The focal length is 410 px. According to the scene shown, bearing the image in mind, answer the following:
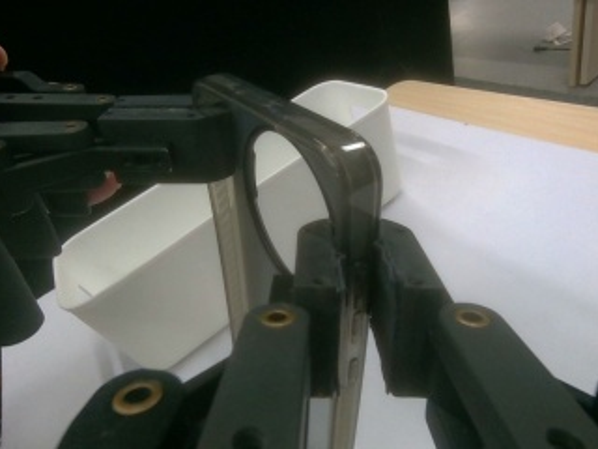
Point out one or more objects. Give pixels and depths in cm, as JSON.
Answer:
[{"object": "smoky case", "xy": [342, 163], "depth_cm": 7.9}]

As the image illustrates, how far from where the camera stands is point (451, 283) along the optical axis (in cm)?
28.0

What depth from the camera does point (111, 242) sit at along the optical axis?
33.7 centimetres

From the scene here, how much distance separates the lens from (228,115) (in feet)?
0.381

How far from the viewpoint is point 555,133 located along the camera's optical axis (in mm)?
393

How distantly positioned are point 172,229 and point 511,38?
2321mm

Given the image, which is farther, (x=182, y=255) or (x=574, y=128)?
(x=574, y=128)

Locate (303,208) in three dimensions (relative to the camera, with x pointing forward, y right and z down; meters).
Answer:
(0.309, 0.004, -0.012)

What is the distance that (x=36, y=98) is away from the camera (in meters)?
0.149

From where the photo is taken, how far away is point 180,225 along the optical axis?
1.191 feet

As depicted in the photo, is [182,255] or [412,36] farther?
[412,36]

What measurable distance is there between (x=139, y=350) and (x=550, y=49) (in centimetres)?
221.4

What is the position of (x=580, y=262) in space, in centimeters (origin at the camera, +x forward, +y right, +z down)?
(25.7, 18.3, 2.5)

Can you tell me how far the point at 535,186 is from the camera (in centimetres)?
32.0

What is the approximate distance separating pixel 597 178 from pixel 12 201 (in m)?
0.364

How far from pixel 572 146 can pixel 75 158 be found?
1.346 feet

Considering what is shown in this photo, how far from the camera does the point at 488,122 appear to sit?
0.446m

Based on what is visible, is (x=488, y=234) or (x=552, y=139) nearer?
(x=488, y=234)
